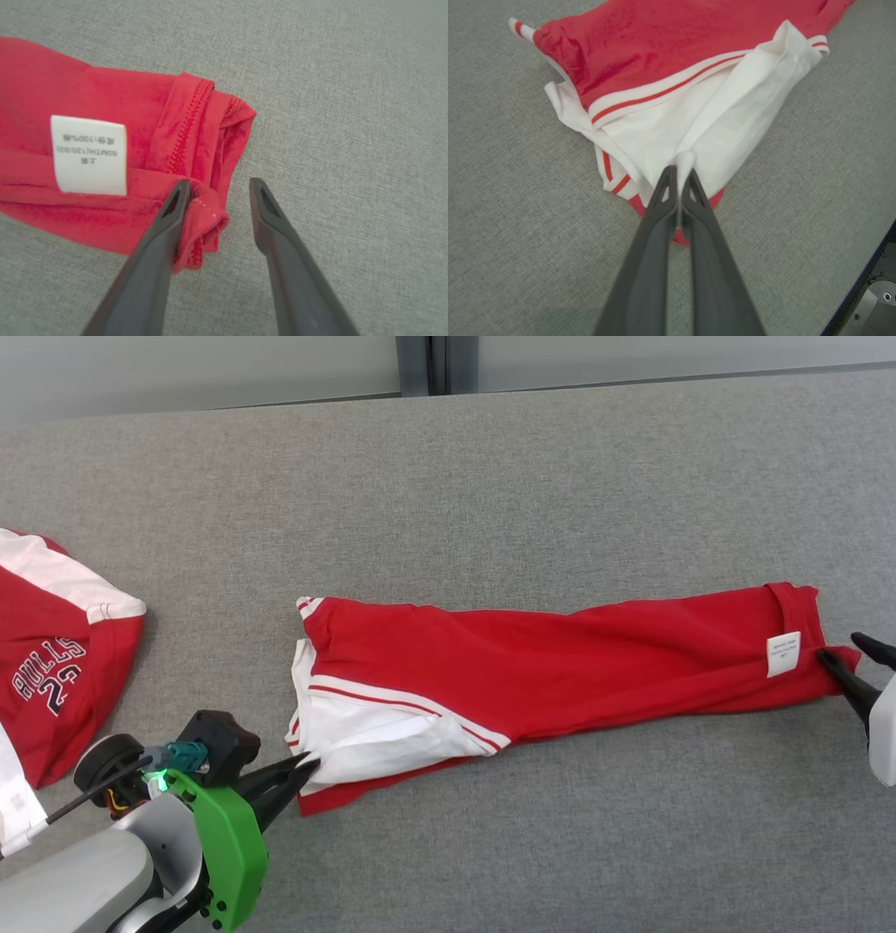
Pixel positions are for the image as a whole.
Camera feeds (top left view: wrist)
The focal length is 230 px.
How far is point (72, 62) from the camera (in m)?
0.148
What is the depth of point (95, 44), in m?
0.161
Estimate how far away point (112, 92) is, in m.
0.145
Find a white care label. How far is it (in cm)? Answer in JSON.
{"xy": [89, 155], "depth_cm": 9.2}
